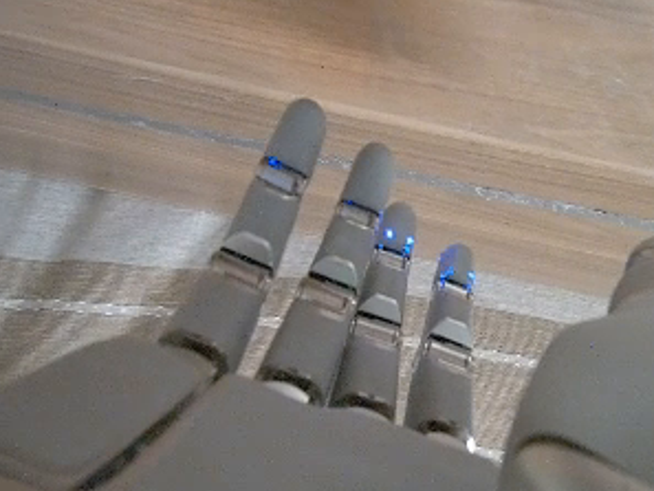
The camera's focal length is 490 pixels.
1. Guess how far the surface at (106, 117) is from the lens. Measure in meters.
0.40
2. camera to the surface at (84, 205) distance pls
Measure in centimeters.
66
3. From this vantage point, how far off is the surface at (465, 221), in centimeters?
41
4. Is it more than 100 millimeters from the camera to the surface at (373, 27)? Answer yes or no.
Yes
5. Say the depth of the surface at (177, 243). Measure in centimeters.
64
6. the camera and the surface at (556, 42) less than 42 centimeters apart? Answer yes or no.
Yes
